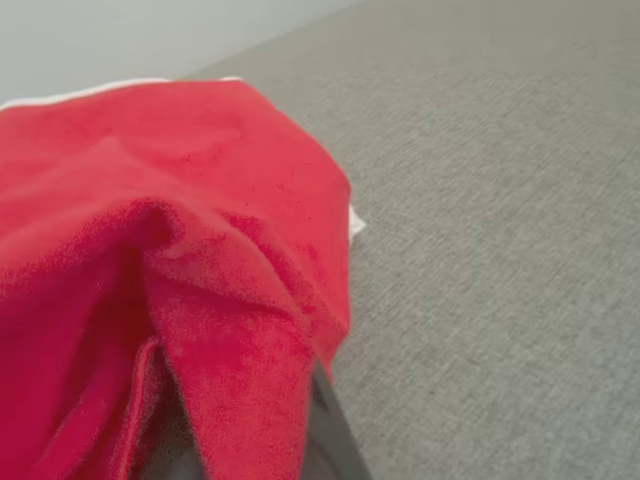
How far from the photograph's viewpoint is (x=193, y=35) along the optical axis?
1.693 feet

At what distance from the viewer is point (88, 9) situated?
0.445 meters

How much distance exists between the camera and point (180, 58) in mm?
513

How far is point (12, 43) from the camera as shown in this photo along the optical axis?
411 millimetres

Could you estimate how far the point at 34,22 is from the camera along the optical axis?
1.370ft
